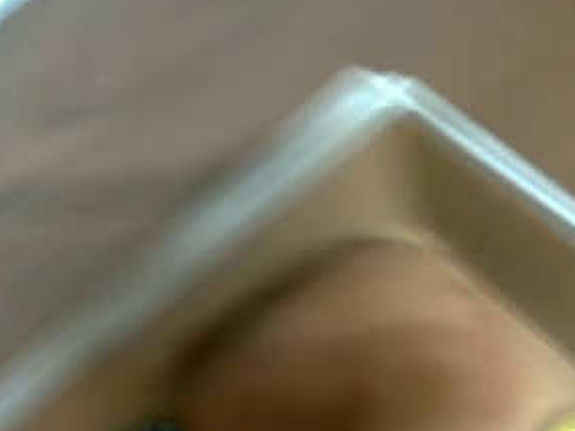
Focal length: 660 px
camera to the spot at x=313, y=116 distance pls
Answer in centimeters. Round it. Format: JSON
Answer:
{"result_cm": 33}
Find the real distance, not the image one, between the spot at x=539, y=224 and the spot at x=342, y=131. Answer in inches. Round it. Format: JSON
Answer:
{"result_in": 3}
